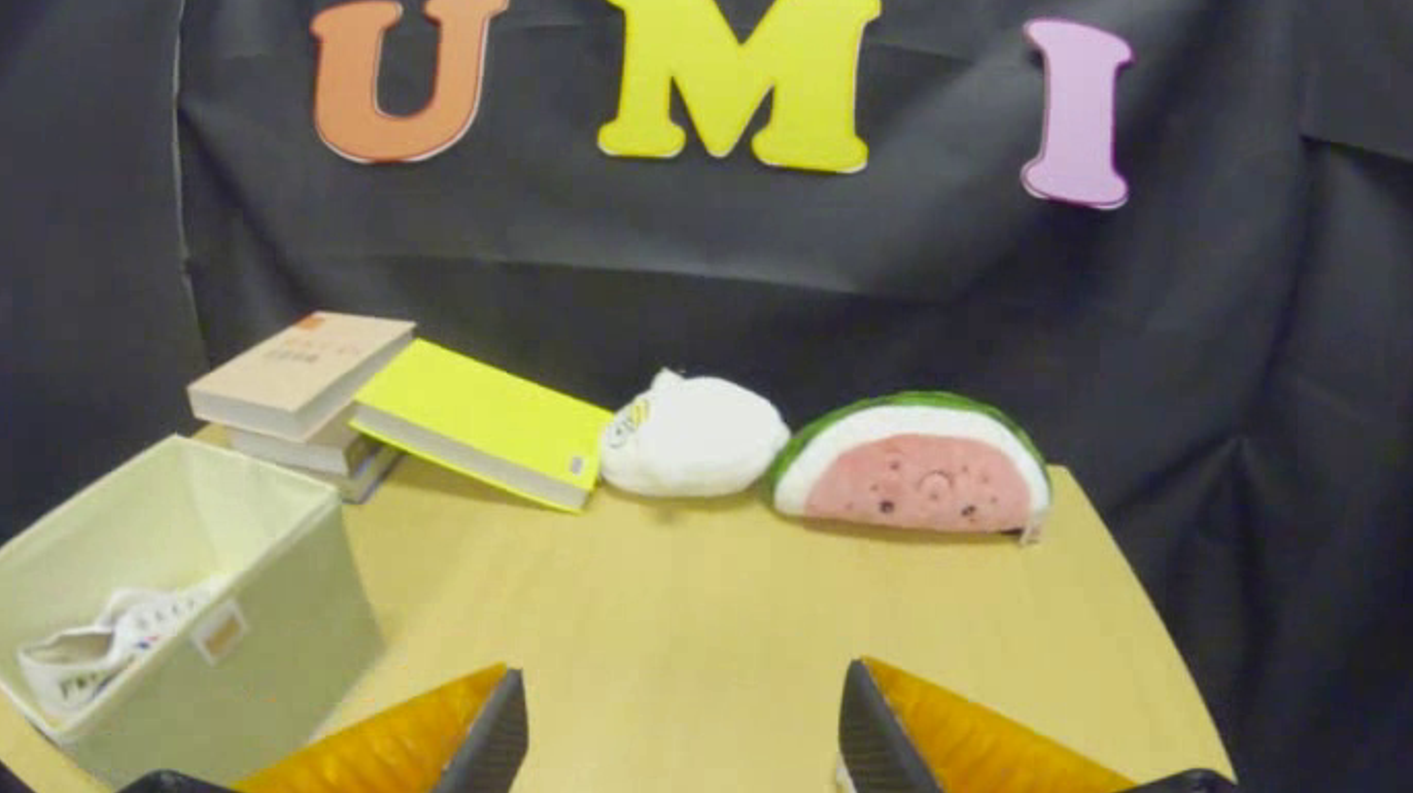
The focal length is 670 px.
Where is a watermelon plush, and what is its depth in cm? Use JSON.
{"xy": [915, 466], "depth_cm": 63.7}
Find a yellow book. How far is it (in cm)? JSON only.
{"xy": [487, 421], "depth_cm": 68.8}
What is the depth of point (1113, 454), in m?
0.926
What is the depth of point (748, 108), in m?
0.784
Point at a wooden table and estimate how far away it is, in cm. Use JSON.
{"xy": [693, 678], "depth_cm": 46.4}
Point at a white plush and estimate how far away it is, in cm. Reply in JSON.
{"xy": [693, 435], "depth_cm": 67.4}
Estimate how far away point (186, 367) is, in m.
0.963
